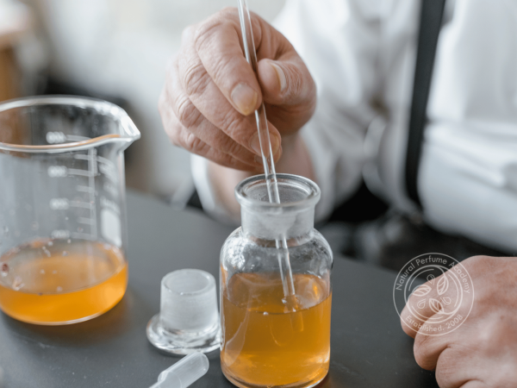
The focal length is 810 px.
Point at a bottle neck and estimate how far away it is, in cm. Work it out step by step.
Position in the image: (277, 222)
Edges: (241, 222), (314, 222)
Span in pixels = 314 − 241 = 73 px
Actual span ≈ 4.2 cm
Distance = focal length × actual span ÷ span in pixels = 810 × 4.2 ÷ 73 = 46.6 cm
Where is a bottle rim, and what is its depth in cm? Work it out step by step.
Position in the image: (283, 181)
Edges: (235, 193), (320, 193)
Span in pixels = 320 − 235 = 85 px
Actual span ≈ 5.0 cm
Distance = focal length × actual span ÷ span in pixels = 810 × 5.0 ÷ 85 = 47.6 cm
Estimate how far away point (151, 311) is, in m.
0.563
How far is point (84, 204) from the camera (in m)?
0.584
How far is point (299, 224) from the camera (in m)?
0.473
